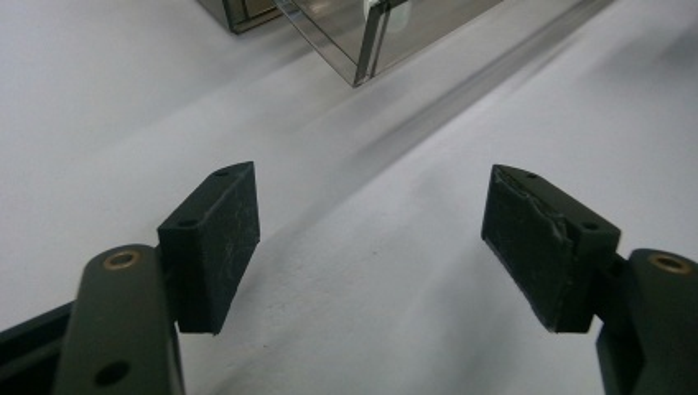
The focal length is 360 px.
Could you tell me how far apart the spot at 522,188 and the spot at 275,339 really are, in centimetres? About 8.0 cm.
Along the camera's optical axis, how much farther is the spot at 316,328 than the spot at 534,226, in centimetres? About 2.8 cm further away.
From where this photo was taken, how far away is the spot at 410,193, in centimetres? About 13.2 cm from the camera.
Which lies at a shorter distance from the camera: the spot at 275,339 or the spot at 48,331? the spot at 48,331
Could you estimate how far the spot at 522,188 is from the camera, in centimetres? 8.4 cm or so.
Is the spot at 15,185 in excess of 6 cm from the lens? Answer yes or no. yes
